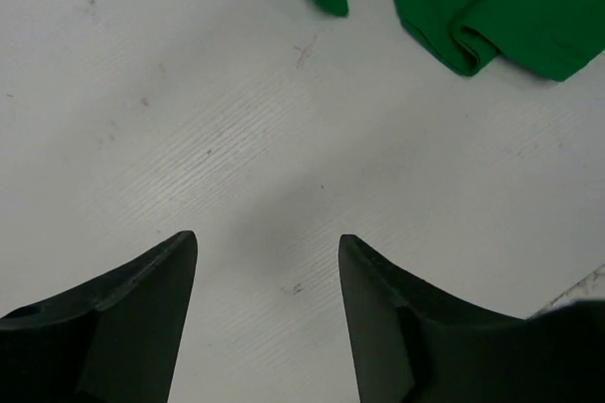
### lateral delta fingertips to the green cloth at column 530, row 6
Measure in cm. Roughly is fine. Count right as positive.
+19

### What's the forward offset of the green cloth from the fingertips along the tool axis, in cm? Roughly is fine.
21

